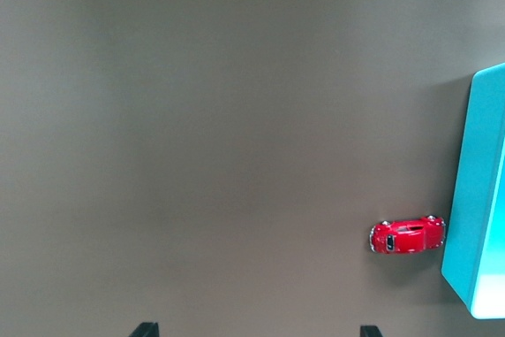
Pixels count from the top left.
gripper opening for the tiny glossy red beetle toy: 3.8 cm
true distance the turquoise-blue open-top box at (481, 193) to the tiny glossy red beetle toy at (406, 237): 8.9 cm
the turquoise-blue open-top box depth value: 35.1 cm
